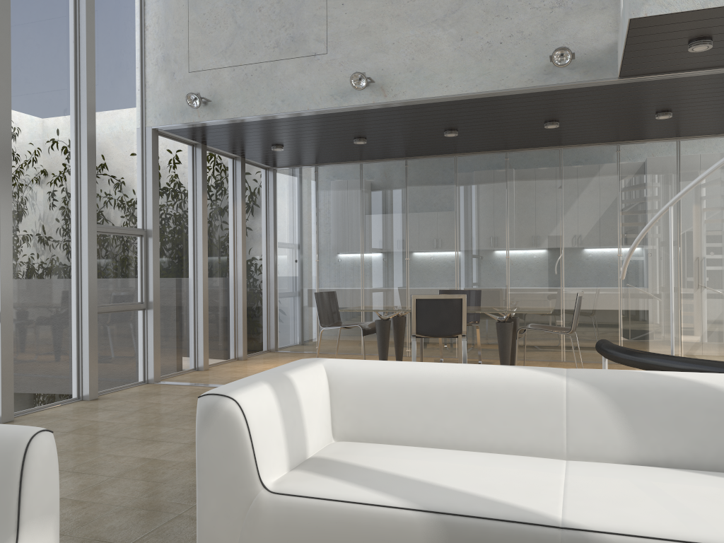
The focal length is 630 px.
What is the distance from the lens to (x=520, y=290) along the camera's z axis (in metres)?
8.00

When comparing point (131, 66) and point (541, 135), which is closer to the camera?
point (131, 66)

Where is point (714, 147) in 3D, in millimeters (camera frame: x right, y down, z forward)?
(4097, -1442, 7288)

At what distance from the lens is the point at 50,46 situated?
5482 mm

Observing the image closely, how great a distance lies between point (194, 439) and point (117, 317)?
2.40 metres

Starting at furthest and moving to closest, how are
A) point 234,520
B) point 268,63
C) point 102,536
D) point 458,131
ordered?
point 458,131
point 268,63
point 102,536
point 234,520

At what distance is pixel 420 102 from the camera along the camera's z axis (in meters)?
5.72

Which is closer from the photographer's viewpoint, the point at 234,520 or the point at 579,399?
the point at 234,520

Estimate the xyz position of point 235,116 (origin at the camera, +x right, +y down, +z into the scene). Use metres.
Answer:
(-1.26, -1.55, 6.25)

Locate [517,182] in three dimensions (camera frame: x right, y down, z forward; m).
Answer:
(1.99, -1.13, 8.01)

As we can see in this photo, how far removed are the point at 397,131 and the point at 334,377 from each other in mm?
4486

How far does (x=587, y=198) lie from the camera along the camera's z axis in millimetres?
7752

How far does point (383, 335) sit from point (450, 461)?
436cm

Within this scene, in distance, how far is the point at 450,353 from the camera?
8338 millimetres

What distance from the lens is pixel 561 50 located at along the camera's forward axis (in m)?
5.02

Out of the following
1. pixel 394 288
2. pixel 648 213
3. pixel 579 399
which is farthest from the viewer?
pixel 394 288

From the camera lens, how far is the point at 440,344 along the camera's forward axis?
778 cm

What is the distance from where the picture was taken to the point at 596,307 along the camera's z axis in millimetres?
7709

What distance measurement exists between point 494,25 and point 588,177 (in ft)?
9.93

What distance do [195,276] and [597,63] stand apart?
16.0ft

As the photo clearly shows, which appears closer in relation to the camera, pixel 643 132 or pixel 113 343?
pixel 113 343

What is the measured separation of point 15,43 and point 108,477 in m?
3.72

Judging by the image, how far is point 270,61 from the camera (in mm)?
6121
